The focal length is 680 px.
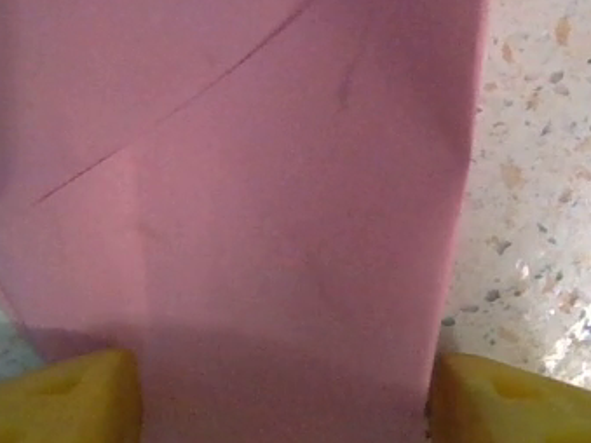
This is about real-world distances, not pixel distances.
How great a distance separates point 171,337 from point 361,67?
4.6 cm

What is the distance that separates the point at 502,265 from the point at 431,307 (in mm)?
12

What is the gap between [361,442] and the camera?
9.9 centimetres

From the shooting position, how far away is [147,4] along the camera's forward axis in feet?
0.300

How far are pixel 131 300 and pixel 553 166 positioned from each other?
62mm

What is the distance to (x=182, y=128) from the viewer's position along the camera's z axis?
9.3cm

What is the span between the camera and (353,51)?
93 millimetres

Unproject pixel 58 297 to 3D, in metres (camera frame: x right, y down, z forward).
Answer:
(-0.033, 0.011, 0.096)

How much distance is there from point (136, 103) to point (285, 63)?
21mm

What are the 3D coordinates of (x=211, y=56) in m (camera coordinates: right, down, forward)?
(-0.012, -0.023, 0.092)

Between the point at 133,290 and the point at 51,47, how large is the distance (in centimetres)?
3.6

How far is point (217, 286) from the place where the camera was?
0.096 m

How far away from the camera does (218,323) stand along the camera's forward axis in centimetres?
9.7

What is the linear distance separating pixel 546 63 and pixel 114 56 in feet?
0.199

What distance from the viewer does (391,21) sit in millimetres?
92

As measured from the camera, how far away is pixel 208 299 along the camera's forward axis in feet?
0.316

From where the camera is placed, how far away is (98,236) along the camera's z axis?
95 millimetres

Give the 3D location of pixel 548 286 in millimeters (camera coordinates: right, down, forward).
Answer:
(35, 9, 97)
